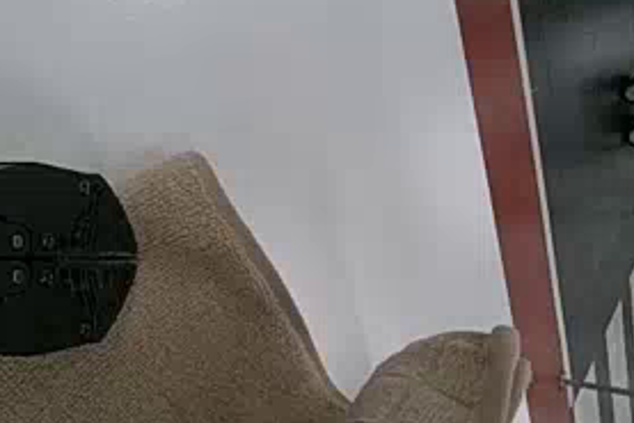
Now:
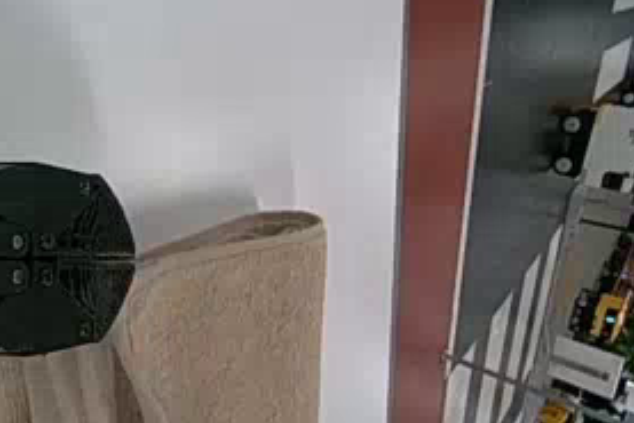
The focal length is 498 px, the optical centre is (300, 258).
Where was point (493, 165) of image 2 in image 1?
[560, 164]
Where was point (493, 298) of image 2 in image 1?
[600, 311]
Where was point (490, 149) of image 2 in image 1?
[556, 155]
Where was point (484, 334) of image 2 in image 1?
[601, 352]
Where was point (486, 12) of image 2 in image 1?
[515, 22]
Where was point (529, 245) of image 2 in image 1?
[625, 249]
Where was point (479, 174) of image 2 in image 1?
[550, 182]
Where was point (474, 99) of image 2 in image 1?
[525, 108]
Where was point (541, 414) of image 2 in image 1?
out of view
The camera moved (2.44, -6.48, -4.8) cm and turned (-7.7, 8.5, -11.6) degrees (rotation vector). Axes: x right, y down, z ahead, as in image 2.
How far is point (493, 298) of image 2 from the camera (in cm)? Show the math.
In image 1: (600, 311)
Lens distortion: small
With the camera's turn undone = (600, 311) rotated by (7.7, -8.5, 11.6) degrees = (496, 290)
Shift in y = 290 - 298 = -8 px, too small to triangulate
Depth by eye: about 432.3 cm
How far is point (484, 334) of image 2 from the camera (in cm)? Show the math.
In image 1: (601, 352)
Lens distortion: small
With the camera's turn undone = (601, 352) rotated by (7.7, -8.5, 11.6) degrees = (487, 326)
Shift in y = 326 - 334 = -8 px, too small to triangulate
Depth by eye: about 440.9 cm
